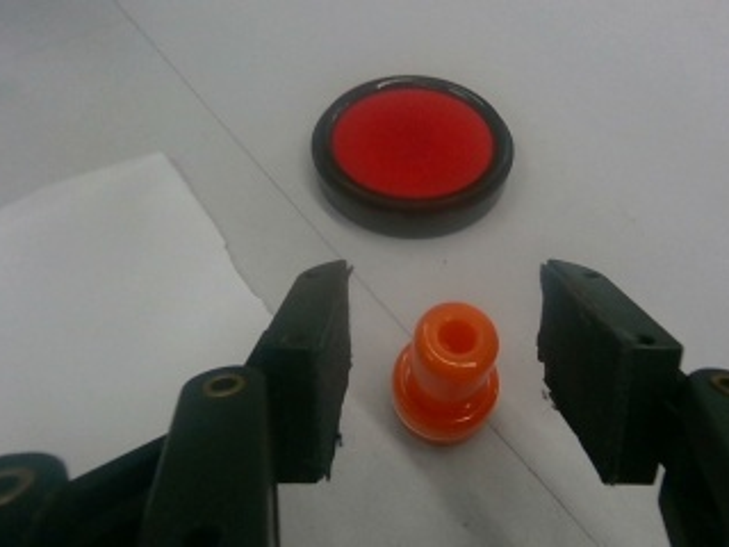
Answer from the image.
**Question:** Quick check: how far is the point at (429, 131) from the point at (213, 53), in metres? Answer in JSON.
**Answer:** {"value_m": 0.11}

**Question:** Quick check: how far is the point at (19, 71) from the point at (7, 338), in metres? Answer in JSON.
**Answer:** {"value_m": 0.13}

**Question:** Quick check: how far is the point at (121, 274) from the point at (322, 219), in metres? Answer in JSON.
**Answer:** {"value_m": 0.06}

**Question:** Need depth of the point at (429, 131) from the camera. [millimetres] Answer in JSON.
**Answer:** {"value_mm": 171}

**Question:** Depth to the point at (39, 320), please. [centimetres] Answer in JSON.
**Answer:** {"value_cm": 15}

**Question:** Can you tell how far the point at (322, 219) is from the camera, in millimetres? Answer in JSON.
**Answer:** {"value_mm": 168}

